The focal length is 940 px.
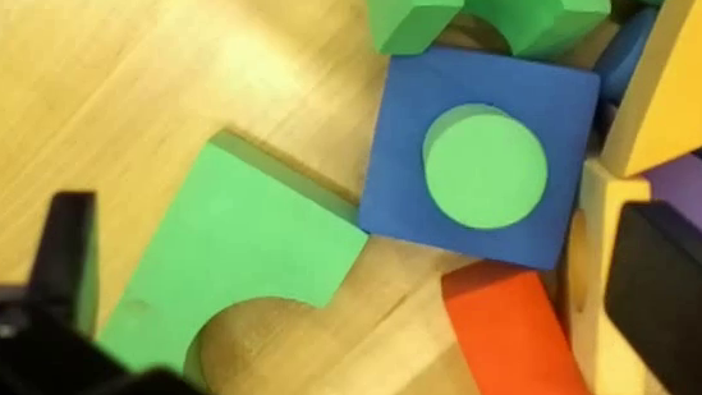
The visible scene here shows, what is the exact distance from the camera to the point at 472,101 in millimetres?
363

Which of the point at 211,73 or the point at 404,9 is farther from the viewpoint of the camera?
the point at 211,73

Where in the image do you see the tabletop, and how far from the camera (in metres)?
[134, 38], 0.403 metres

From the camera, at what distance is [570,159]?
0.363m

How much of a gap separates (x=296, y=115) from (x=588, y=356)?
14.8 cm

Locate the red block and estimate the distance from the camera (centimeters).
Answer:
(524, 362), 38.4 centimeters

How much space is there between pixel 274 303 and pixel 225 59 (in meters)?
0.111

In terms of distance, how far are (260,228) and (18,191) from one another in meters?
0.125

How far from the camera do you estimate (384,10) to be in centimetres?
34.4

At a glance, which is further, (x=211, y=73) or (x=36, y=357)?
(x=211, y=73)

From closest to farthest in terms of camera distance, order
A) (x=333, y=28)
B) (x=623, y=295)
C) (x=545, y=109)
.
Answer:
1. (x=623, y=295)
2. (x=545, y=109)
3. (x=333, y=28)

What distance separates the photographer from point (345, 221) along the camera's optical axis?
1.234 feet

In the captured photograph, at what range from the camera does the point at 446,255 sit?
416 mm

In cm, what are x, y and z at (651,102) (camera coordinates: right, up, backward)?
(9.4, 3.1, -31.8)

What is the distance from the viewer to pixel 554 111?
361 millimetres

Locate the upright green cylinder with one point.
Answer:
[486,165]

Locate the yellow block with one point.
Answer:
[597, 322]

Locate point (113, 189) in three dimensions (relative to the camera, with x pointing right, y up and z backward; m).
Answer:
(-0.108, 0.003, -0.417)

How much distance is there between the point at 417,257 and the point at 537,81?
0.098 m

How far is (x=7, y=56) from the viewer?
40.7 centimetres

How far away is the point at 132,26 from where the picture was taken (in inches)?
15.81
